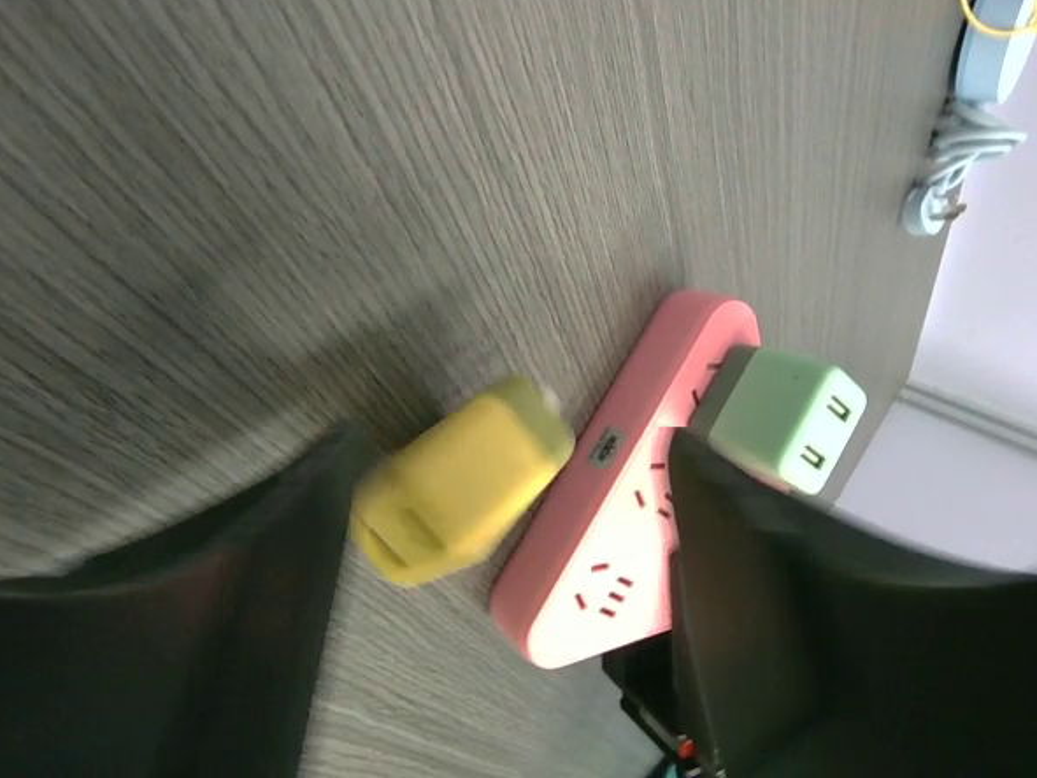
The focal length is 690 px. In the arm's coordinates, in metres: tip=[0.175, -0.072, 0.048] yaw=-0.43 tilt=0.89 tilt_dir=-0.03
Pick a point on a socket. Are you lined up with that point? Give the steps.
Socket: at (646, 497)
Going straight down, the gripper lands at: (394, 374)
Offset right in the image ≈ 0.080 m
Offset up in the image ≈ -0.080 m
Image right, in the arm's axes = (cos(yaw), sin(yaw)) = (cos(-0.43), sin(-0.43)) = (0.909, -0.417)
Image up, in the arm's axes = (-sin(yaw), cos(yaw)) = (0.417, 0.909)
Move = offset right × image right + offset up × image up = 0.080 × (0.909, -0.417) + (-0.080) × (0.417, 0.909) = (0.039, -0.106) m
Goal = tip + move = (0.175, -0.072) + (0.039, -0.106) = (0.214, -0.178) m
Length of the move = √(0.039² + (-0.106)²) = 0.113 m
Lined up (within 0.02 m)? 0.113 ≥ 0.02, so no
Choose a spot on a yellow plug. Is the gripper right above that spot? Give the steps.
Yellow plug: at (451, 501)
Going straight down, the gripper lands at: (394, 374)
Offset right in the image ≈ -0.011 m (as if seen from straight overhead; perspective puts the point's pixel right of the landing spot)
Offset up in the image ≈ -0.014 m
Image right, in the arm's axes = (cos(yaw), sin(yaw)) = (cos(-0.43), sin(-0.43)) = (0.909, -0.417)
Image up, in the arm's axes = (-sin(yaw), cos(yaw)) = (0.417, 0.909)
Move = offset right × image right + offset up × image up = -0.011 × (0.909, -0.417) + (-0.014) × (0.417, 0.909) = (-0.016, -0.008) m
Goal = tip + move = (0.175, -0.072) + (-0.016, -0.008) = (0.159, -0.080) m
Length of the move = √((-0.016)² + (-0.008)²) = 0.018 m
Lined up (within 0.02 m)? 0.018 < 0.02, so yes
